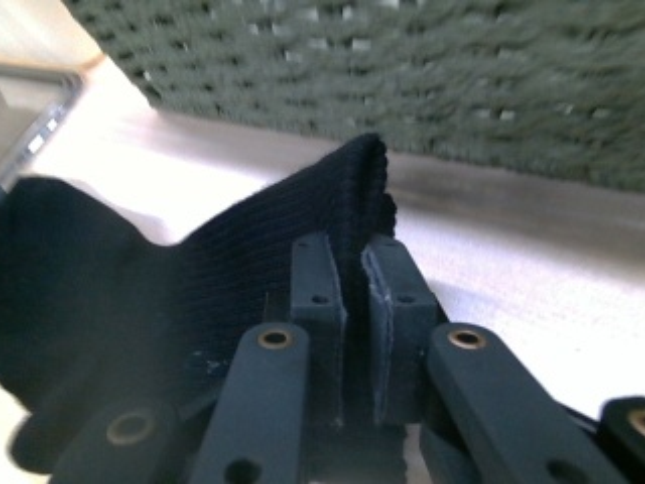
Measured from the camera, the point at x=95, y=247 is 19.1 centimeters away.
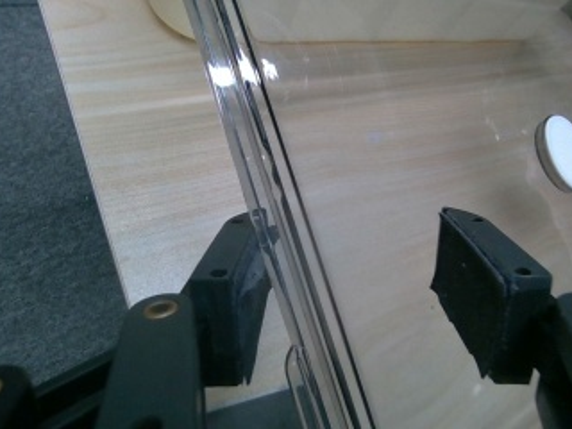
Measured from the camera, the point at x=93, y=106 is 14.8 centimeters away.
